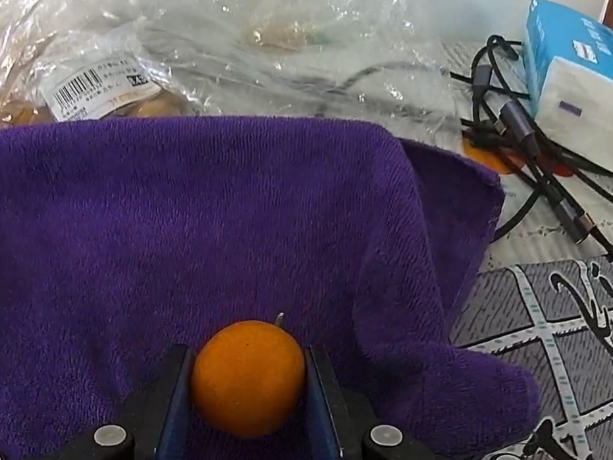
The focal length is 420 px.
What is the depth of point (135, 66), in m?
0.175
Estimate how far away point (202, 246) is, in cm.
15.4
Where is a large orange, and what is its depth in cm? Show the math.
Location: (248, 371)
Edges: (196, 358), (299, 397)
Apparent size = √((299 - 196)² + (397 - 358)²) = 110 px
Real size ≈ 2.8 cm
Distance from the camera = focal length × real size / apparent size = 420 × 2.8 / 110 = 10.7 cm
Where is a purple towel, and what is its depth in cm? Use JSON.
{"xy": [12, 280], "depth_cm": 15.1}
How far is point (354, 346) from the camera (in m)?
0.126
